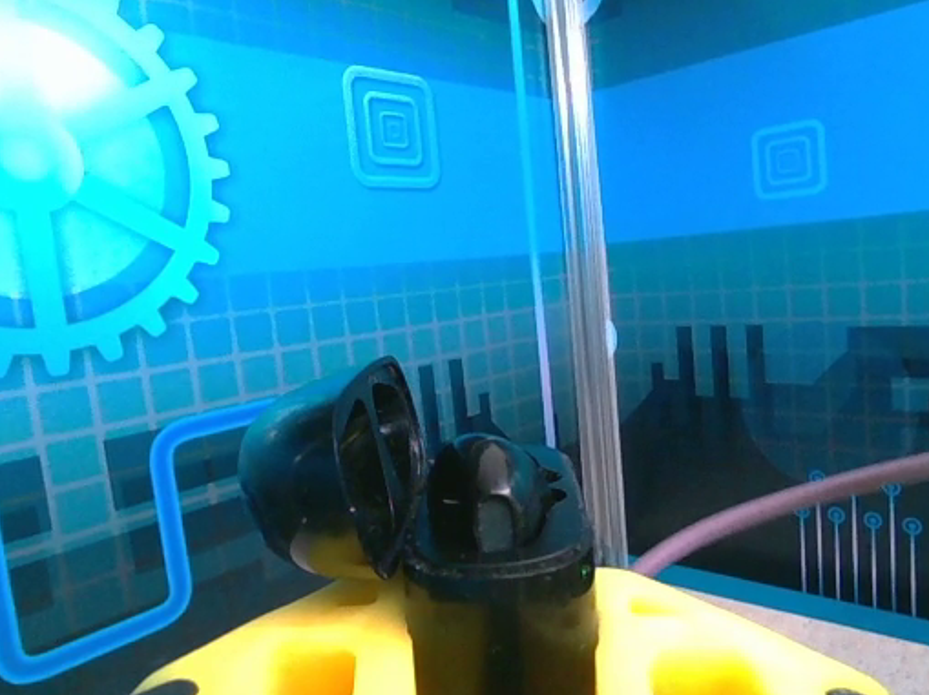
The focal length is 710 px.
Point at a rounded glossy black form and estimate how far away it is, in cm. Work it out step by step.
Position in the image: (497, 564)
Endpoints: (406, 610), (593, 599)
Apparent size = √((593 − 406)² + (610 − 599)²) = 187 px
True size ≈ 1.8 cm
Distance from the camera = focal length × true size / apparent size = 710 × 1.8 / 187 = 6.8 cm
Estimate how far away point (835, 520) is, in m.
0.766
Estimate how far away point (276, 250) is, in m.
0.613
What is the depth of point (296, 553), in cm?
7.8
